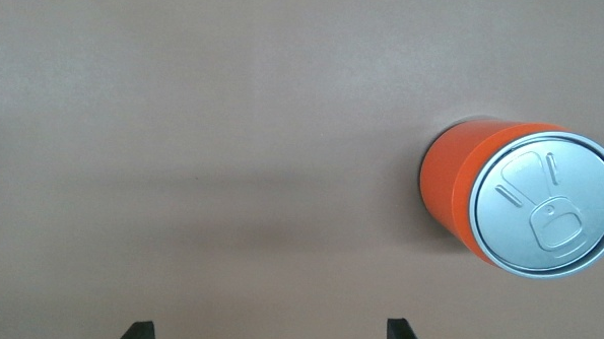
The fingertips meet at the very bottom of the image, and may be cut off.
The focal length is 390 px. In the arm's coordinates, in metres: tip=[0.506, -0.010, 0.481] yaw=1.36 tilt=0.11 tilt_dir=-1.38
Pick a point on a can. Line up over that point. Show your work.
Can: at (526, 193)
Where the gripper would land: (318, 171)
Error right in the picture ≈ 0.231 m
Error up in the picture ≈ 0.003 m
Picture right, in the arm's axes = (cos(yaw), sin(yaw)) = (cos(1.36), sin(1.36)) = (0.209, 0.978)
Picture up, in the arm's axes = (-sin(yaw), cos(yaw)) = (-0.978, 0.209)
Move = error right × picture right + error up × picture up = 0.231 × (0.209, 0.978) + 0.003 × (-0.978, 0.209) = (0.045, 0.227) m
Goal = tip + move = (0.506, -0.010) + (0.045, 0.227) = (0.551, 0.217) m
Length of the move = √(0.045² + 0.227²) = 0.231 m
Lined up before moving (within 0.02 m)? 0.231 ≥ 0.02, so no
